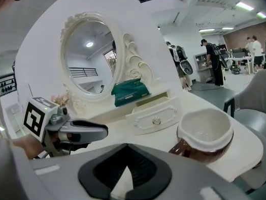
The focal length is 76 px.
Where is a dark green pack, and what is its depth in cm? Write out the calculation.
Pixel: (128, 92)
Endpoints: (125, 81), (133, 101)
Size in pixels = sqrt((133 - 125)^2 + (101 - 81)^2) = 22 px
True size: about 8.2 cm
Distance from the camera = focal length * true size / size in pixels = 76 * 8.2 / 22 = 28.3 cm
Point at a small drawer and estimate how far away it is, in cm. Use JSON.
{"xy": [157, 118], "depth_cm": 19.6}
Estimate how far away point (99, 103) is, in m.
0.498
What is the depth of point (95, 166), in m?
0.051
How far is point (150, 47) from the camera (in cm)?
34.2
